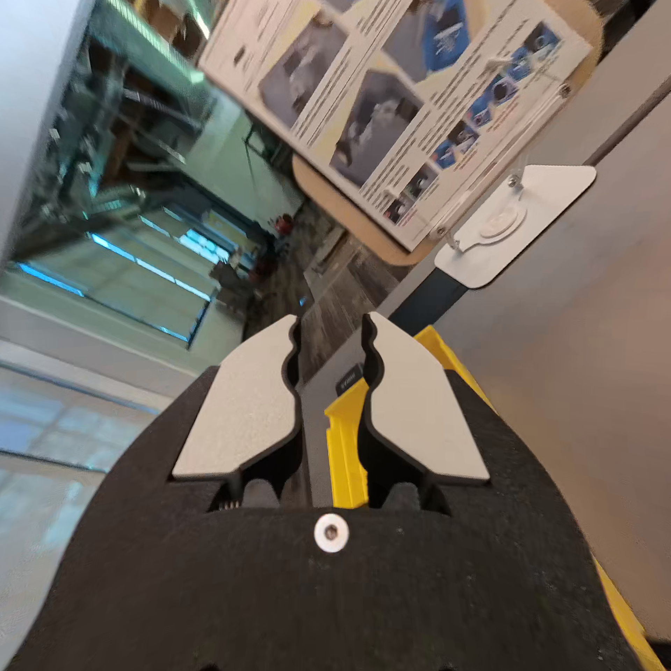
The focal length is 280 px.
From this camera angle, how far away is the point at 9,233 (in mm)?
2230

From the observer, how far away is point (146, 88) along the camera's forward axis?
3952mm

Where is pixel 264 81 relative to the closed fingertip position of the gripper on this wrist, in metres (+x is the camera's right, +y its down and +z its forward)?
(-0.095, -0.332, 0.233)

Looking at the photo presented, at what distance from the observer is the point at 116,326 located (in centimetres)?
298.1

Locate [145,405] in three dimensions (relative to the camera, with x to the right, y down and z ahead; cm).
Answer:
(-195.2, 71.8, 289.8)

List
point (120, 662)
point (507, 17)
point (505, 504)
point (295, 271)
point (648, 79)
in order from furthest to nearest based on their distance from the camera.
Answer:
point (295, 271) → point (648, 79) → point (507, 17) → point (505, 504) → point (120, 662)

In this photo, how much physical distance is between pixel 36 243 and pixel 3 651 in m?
3.945

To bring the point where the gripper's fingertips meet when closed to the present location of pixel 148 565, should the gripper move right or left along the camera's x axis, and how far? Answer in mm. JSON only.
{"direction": "left", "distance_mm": 29}

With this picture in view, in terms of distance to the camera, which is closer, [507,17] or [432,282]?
[507,17]

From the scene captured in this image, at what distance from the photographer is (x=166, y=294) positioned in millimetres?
4665

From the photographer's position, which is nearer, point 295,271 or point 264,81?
point 264,81

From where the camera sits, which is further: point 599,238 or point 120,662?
point 599,238

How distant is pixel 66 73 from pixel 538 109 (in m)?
2.972

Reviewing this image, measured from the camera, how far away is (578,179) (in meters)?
0.412

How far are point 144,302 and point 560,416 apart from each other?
500.5cm

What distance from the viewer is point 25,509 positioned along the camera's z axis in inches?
74.04

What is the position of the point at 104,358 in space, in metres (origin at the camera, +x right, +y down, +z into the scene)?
(-2.268, 0.225, 2.766)

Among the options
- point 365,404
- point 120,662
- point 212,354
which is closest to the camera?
point 120,662

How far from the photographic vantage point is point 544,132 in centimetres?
51.8

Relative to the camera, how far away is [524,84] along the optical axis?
0.330 m

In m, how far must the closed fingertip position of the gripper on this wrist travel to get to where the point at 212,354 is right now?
4.451

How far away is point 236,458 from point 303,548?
1.02 inches

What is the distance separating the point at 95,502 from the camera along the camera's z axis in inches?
2.22

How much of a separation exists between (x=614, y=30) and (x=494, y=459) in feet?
8.091

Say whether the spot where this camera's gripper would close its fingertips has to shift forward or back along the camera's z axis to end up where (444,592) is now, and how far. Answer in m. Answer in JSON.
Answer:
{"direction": "back", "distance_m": 0.101}

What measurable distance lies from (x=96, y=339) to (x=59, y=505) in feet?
4.514

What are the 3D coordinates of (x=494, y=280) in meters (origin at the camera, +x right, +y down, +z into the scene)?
(0.253, -0.088, 0.448)
